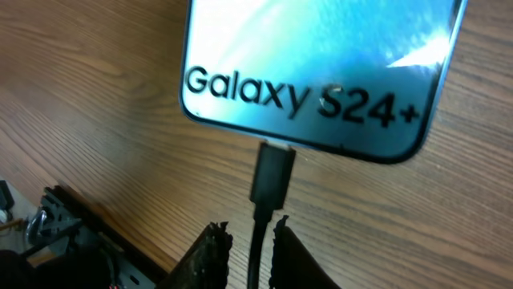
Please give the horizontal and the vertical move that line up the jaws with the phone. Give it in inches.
1 in right, 2 in up

